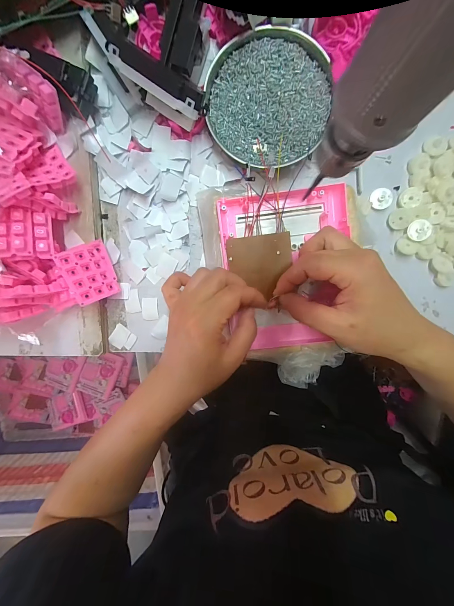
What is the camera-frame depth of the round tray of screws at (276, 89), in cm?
28.4
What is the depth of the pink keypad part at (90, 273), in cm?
28.7
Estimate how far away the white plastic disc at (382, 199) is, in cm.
29.4
